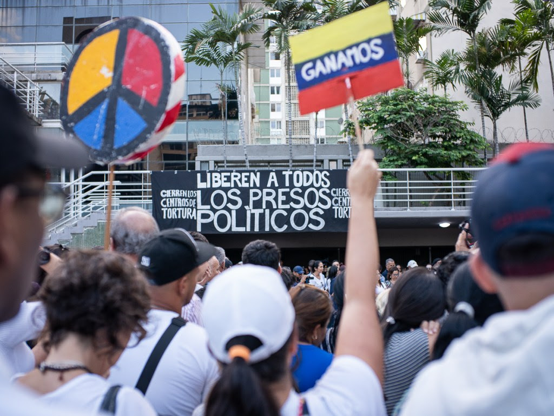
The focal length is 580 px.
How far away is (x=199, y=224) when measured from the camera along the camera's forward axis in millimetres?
15664

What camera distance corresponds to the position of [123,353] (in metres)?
2.35

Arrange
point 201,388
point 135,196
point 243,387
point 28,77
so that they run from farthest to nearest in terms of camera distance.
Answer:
point 28,77
point 135,196
point 201,388
point 243,387

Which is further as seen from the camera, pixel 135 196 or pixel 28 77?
pixel 28 77

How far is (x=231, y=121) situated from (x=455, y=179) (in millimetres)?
9395

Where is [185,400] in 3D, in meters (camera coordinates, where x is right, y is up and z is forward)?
(-0.36, -0.76, 2.28)

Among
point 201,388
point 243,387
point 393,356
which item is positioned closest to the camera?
point 243,387

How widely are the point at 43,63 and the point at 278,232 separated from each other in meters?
12.7

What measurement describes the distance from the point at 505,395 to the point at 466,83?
1947 cm

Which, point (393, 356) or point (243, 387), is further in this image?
point (393, 356)

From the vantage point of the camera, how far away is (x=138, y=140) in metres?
2.89

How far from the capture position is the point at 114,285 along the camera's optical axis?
199 centimetres

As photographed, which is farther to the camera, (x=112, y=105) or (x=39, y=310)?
(x=112, y=105)

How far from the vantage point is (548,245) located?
1.09 m

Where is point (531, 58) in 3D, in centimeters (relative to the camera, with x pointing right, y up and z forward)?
(846, 498, 1919)

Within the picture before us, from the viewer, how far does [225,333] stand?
59.9 inches

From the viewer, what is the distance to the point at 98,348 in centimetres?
191

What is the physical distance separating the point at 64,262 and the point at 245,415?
1000 mm

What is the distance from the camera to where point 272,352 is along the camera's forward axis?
1556 mm

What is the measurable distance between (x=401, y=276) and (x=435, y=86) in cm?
1890

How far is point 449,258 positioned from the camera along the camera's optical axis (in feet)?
11.5

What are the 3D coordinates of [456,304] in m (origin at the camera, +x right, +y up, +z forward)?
(0.70, -0.38, 2.26)

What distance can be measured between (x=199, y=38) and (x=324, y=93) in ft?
58.1
